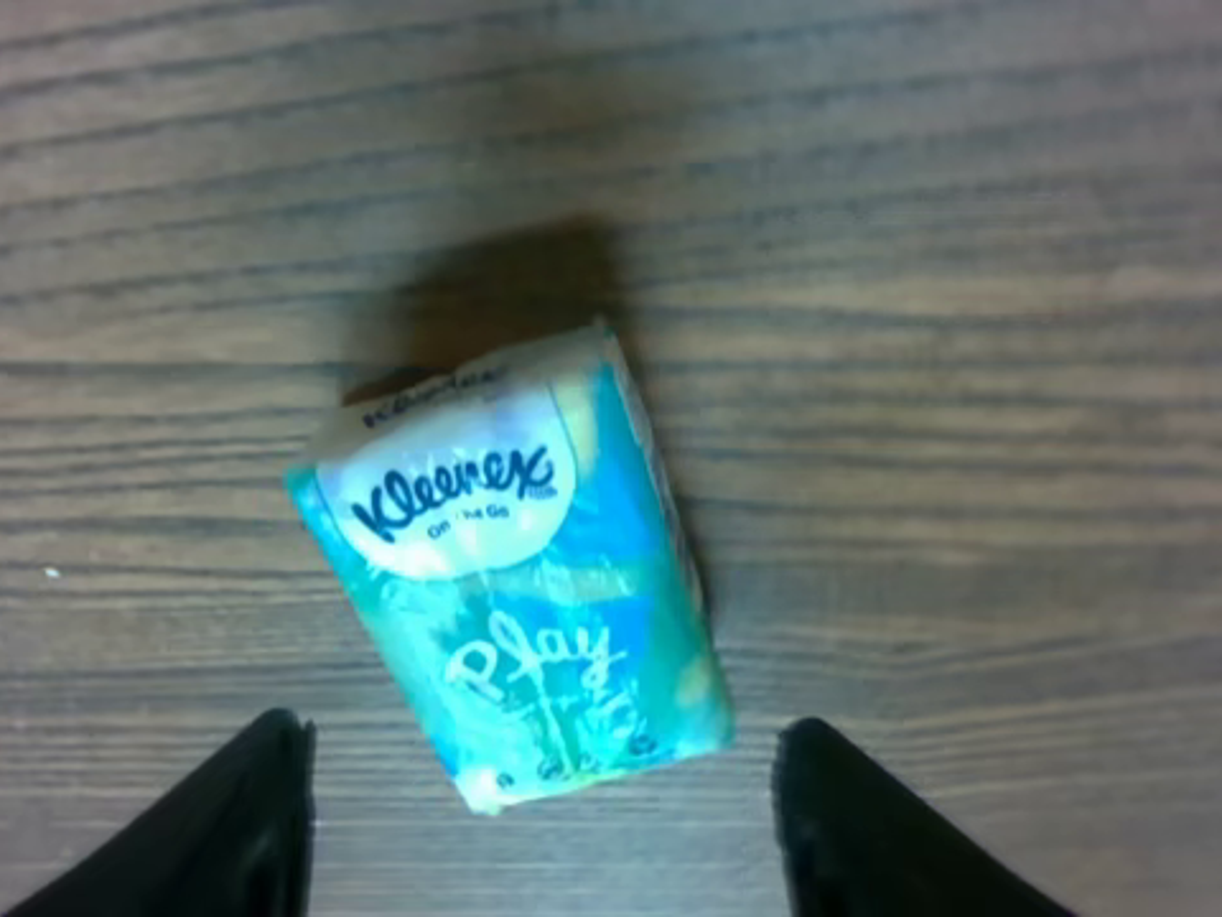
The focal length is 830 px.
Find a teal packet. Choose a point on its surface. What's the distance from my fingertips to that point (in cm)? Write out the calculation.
Where the fingertips would meet: at (568, 758), depth ≈ 9.5 cm
Teal packet: at (479, 492), depth ≈ 11.9 cm
Forward = object depth − fingertip depth = 11.9 − 9.5 = 2.4 cm
Right of the fingertips ≈ -1.3 cm
Down from the fingertips ≈ -2.9 cm
Straight-line distance = √(forward² + right² + down²) = √(2.4² + (-1.3)² + (-2.9)²) = 4.0 cm
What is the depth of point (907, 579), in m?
0.16
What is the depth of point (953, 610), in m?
0.16
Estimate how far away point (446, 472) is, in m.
0.12
